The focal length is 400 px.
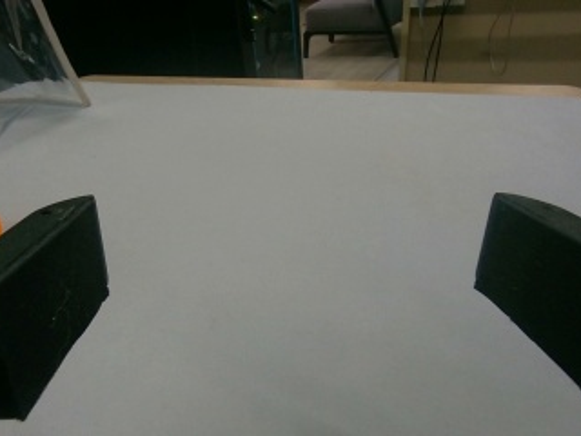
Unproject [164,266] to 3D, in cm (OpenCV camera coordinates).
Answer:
(-7.1, 2.7, 21.7)

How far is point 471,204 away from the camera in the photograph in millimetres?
239

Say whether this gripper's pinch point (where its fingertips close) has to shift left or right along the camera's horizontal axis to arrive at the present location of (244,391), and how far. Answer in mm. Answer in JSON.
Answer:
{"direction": "left", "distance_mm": 19}

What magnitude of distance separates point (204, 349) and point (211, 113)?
31.0cm

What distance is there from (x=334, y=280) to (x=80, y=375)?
0.402 feet

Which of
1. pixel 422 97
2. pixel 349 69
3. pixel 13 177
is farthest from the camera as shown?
pixel 349 69

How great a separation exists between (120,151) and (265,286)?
0.782 ft

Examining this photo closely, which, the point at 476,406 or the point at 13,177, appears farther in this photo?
the point at 13,177

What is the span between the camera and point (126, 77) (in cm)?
68.0

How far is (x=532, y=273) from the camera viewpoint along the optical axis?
0.08 metres

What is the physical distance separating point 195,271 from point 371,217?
10.7 cm

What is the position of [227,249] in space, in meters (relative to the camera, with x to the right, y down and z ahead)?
(-0.036, 0.018, 0.225)

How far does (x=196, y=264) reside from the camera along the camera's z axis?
21.7 centimetres

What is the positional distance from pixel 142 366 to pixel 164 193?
5.90 inches

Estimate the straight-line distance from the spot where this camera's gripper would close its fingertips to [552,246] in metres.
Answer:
0.06

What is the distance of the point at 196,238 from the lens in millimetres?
236

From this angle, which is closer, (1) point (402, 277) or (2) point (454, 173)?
(1) point (402, 277)

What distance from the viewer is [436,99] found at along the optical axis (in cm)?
38.6

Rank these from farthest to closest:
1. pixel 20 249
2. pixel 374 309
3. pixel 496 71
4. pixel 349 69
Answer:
1. pixel 349 69
2. pixel 496 71
3. pixel 374 309
4. pixel 20 249

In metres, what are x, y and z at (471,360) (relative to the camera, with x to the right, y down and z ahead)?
(0.068, 0.054, 0.155)

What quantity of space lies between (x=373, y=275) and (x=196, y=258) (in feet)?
0.32

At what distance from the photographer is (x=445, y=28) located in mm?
1429

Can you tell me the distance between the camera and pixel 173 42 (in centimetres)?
162.7

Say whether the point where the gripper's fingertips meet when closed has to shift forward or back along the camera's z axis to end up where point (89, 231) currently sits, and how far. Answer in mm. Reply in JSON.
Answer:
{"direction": "back", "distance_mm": 31}

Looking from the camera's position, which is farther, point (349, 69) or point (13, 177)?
point (349, 69)

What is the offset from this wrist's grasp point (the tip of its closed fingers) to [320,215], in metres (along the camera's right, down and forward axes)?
(0.017, -0.008, 0.132)

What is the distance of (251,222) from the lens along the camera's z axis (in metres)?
0.25
